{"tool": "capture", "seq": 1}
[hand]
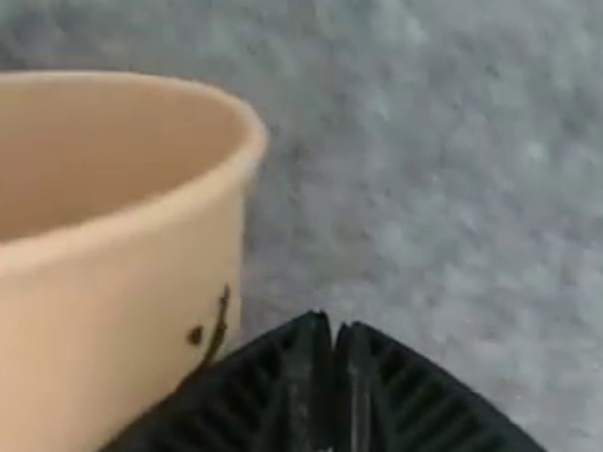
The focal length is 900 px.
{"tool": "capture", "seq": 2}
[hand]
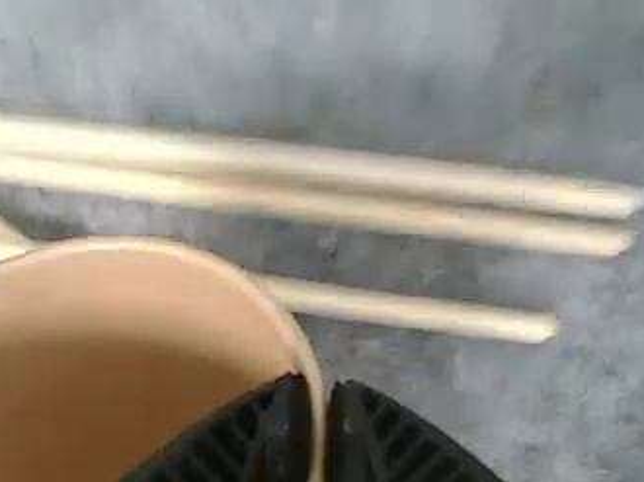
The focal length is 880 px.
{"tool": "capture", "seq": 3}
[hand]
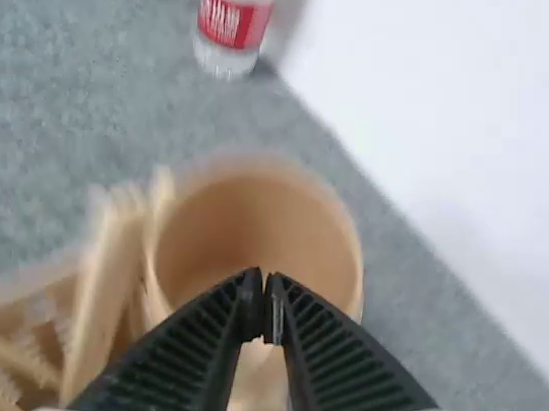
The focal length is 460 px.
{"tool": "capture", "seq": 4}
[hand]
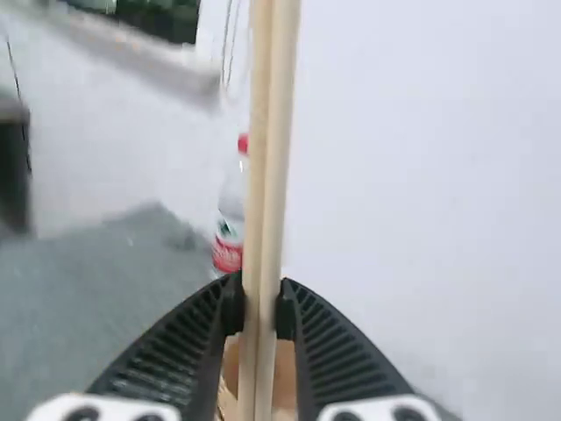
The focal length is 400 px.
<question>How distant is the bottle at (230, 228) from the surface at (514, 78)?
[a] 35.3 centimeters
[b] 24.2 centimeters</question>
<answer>a</answer>
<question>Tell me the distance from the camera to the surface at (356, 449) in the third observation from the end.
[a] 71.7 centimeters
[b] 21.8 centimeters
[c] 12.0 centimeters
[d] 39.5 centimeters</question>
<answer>c</answer>
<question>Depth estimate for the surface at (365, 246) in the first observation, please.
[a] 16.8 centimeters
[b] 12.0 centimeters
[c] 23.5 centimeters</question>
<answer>a</answer>
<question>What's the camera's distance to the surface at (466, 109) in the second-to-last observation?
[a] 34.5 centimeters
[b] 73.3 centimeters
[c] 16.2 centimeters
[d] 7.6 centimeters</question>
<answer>a</answer>
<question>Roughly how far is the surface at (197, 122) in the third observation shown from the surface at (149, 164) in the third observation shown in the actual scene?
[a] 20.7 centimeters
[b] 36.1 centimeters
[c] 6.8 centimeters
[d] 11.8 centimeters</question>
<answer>c</answer>
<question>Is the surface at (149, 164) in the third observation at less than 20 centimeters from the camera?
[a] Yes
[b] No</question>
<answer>b</answer>
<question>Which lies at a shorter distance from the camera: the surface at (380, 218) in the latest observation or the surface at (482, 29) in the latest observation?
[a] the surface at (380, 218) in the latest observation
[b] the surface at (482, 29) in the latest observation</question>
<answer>b</answer>
